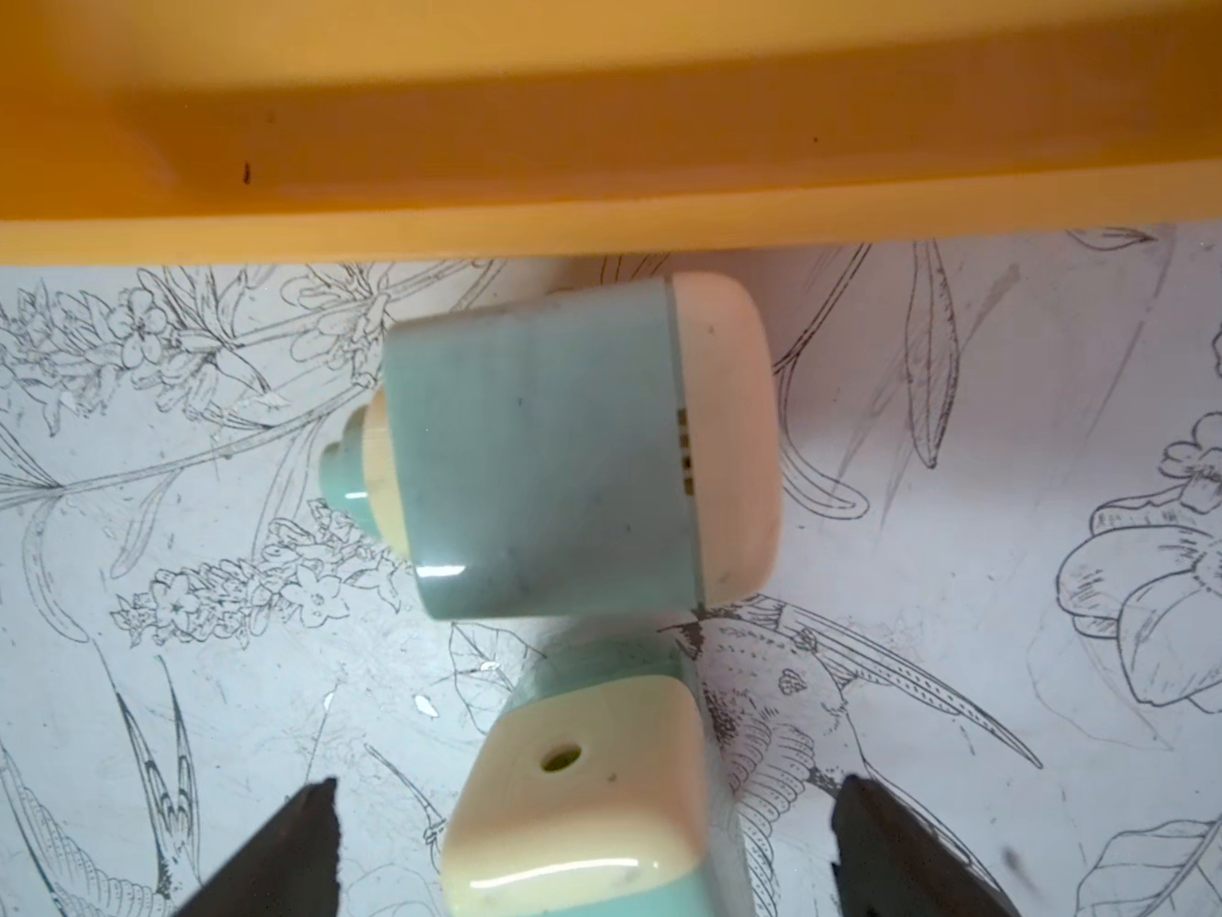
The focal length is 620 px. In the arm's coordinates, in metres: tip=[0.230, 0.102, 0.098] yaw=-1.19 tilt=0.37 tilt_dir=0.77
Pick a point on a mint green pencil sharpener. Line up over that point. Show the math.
Mint green pencil sharpener: at (577, 844)
Going straight down, the gripper lands at: (636, 607)
Offset right in the image ≈ -0.005 m
Offset up in the image ≈ -0.014 m
Image right, in the arm's axes = (cos(yaw), sin(yaw)) = (cos(-1.19), sin(-1.19)) = (0.372, -0.928)
Image up, in the arm's axes = (-sin(yaw), cos(yaw)) = (0.928, 0.372)
Move = offset right * image right + offset up * image up = -0.005 * (0.372, -0.928) + (-0.014) * (0.928, 0.372) = (-0.015, -0.001) m
New position = tip + move = (0.230, 0.102) + (-0.015, -0.001) = (0.215, 0.101) m
Length of the move = sqrt((-0.015)^2 + (-0.001)^2) = 0.015 m
Lined up already (within 0.02 m)? 0.015 < 0.02, so yes
